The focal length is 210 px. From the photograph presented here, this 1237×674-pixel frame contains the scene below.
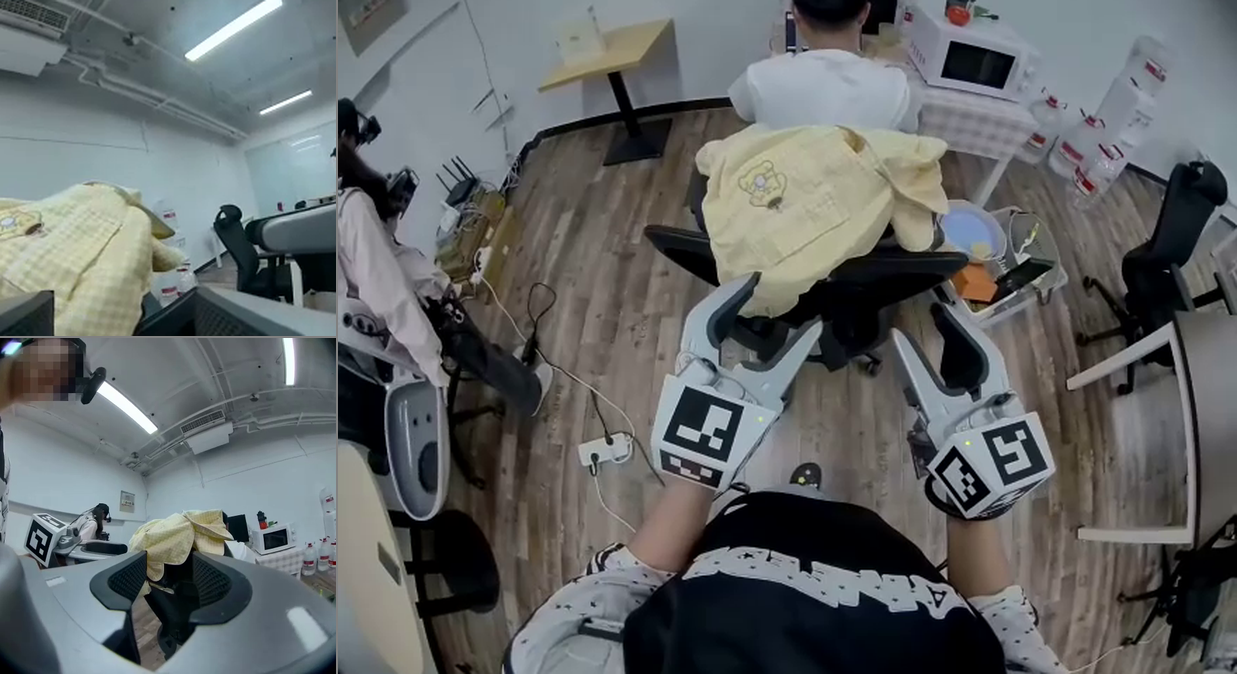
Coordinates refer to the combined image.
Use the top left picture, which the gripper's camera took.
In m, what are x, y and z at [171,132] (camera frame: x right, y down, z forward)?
(0.073, -0.656, 4.068)

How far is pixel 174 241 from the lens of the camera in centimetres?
279.2

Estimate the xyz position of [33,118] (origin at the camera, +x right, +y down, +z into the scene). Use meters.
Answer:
(-1.458, -0.571, 2.071)

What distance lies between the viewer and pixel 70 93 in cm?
256.2

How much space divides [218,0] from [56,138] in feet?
9.199

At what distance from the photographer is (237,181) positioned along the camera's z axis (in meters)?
5.847

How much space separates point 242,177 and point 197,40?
154.68 inches

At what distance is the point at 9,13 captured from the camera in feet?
4.216

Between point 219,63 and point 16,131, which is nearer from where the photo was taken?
point 16,131

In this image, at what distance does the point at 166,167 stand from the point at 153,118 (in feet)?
2.929

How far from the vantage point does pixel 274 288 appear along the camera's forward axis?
4.662 ft

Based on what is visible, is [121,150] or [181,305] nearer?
[181,305]

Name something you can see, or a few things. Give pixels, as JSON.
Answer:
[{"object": "garment", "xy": [58, 265]}]

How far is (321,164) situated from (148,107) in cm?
439.1

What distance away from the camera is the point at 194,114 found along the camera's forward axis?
158.22 inches

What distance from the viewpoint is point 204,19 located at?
2870 mm

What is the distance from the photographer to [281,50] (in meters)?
3.981

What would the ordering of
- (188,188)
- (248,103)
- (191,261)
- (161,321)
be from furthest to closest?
1. (248,103)
2. (188,188)
3. (191,261)
4. (161,321)
